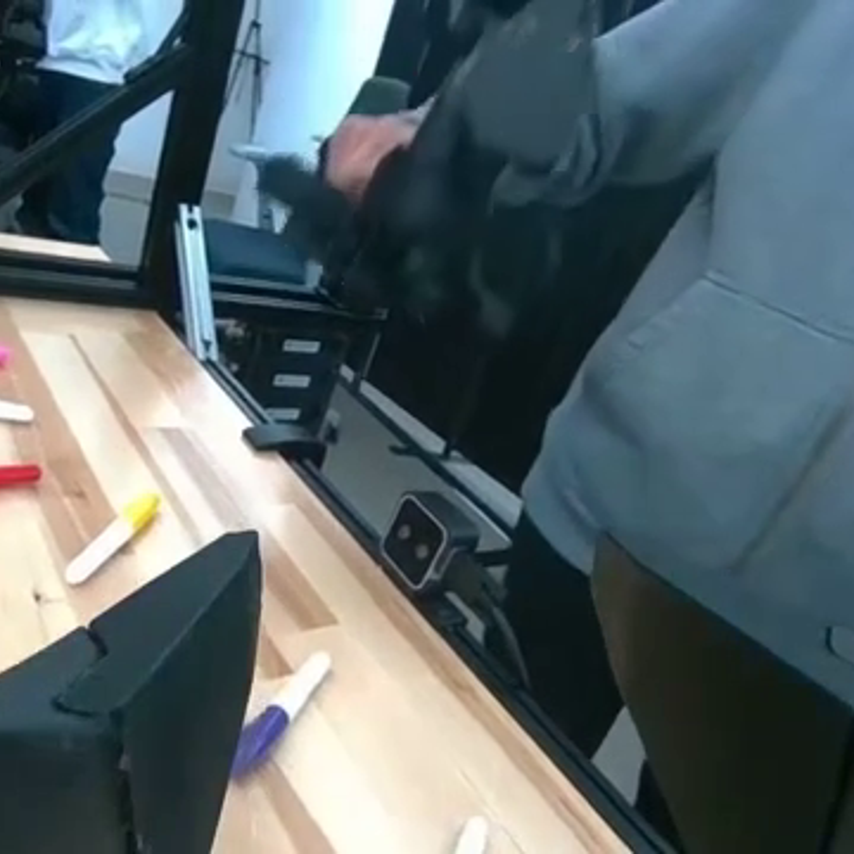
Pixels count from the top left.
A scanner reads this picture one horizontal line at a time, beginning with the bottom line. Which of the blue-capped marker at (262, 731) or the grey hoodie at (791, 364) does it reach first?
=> The blue-capped marker.
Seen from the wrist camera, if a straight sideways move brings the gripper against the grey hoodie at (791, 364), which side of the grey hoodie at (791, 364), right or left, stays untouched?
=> Right.
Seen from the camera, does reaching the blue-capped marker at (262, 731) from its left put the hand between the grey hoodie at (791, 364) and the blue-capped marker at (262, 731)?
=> No.
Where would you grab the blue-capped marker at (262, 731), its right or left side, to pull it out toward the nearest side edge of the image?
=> Left.
